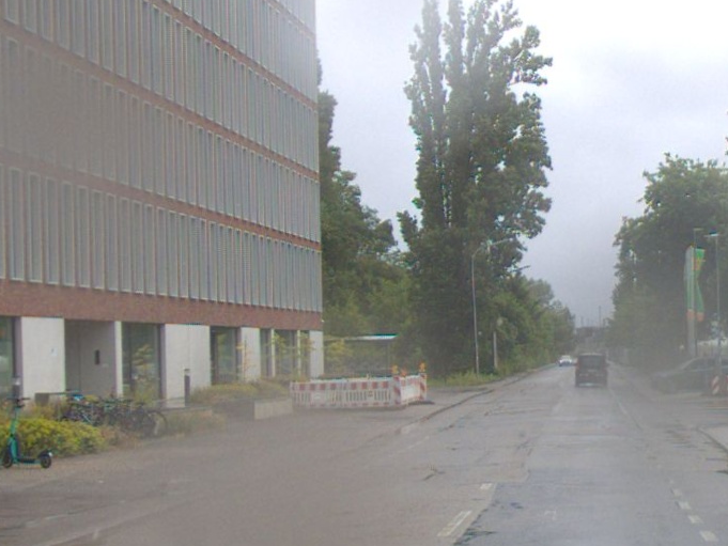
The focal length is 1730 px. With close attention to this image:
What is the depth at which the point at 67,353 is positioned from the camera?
190ft

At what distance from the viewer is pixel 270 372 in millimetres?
79182

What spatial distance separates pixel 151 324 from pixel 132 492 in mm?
34356

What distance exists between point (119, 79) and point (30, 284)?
34.7ft

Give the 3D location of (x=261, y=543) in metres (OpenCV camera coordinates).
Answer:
(-1.00, 2.55, 17.33)

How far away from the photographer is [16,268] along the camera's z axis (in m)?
49.9

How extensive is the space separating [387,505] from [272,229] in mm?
58072

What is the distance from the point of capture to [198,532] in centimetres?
1948

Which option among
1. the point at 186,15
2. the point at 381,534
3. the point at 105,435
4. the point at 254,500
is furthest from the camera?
the point at 186,15

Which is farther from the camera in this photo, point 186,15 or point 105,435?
point 186,15

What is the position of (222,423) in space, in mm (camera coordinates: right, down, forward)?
(-4007, 4133, 50734)

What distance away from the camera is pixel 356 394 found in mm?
64920

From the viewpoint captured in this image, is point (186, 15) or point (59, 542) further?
point (186, 15)

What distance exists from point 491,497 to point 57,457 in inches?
478

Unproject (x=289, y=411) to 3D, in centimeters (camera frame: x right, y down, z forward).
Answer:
(-259, 468, 6185)

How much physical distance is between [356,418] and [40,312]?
16470 millimetres

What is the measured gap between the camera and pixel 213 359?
70.1 m

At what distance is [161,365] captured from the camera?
63.1 meters

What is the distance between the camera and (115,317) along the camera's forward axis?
189 feet

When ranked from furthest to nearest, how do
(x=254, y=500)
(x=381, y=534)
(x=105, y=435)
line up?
(x=105, y=435) > (x=254, y=500) > (x=381, y=534)

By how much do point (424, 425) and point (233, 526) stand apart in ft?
167

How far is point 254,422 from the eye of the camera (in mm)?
57234
